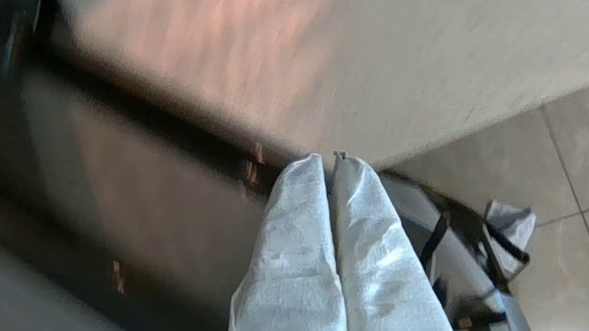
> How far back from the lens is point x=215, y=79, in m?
Looking through the camera, point x=215, y=79 is about 0.404m away.
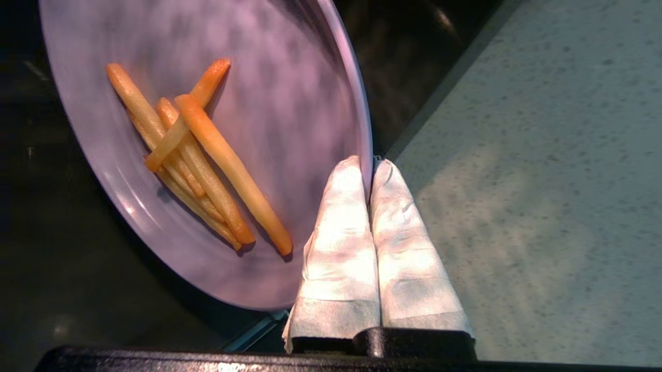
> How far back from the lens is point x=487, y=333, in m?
Looking through the camera, point x=487, y=333 is about 0.215m away.
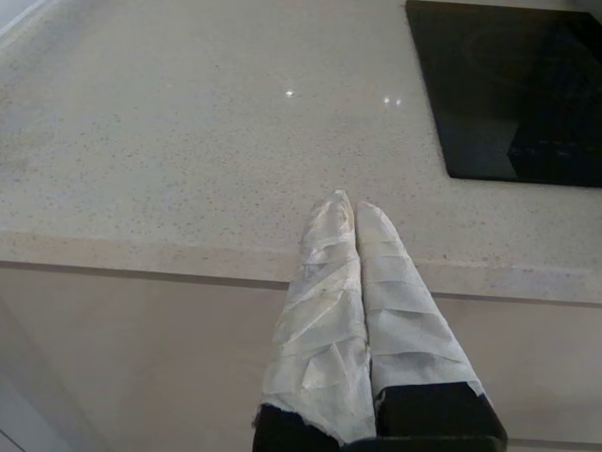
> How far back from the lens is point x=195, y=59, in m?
Looking through the camera, point x=195, y=59 is about 0.583m away.
